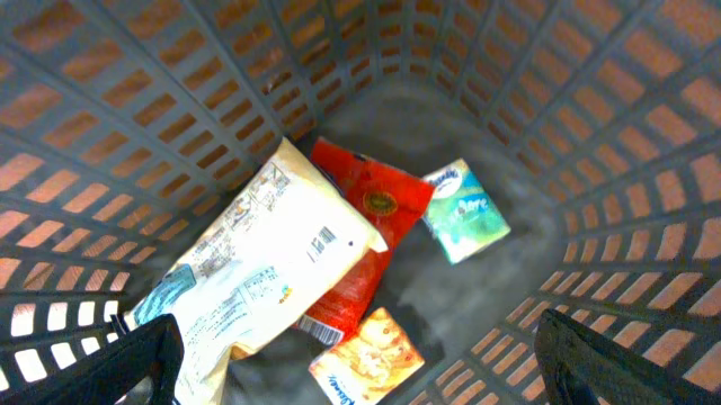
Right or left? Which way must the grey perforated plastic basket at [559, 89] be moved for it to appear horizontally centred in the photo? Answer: left
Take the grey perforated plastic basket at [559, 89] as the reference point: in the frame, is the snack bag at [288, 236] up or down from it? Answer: down
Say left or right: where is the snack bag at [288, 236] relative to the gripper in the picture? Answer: left
